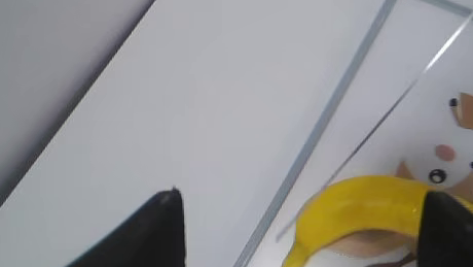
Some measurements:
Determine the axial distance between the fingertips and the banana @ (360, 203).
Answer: 16.9 centimetres
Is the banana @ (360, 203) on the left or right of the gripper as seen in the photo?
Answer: Right
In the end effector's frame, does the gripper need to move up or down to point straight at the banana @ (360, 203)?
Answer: Down
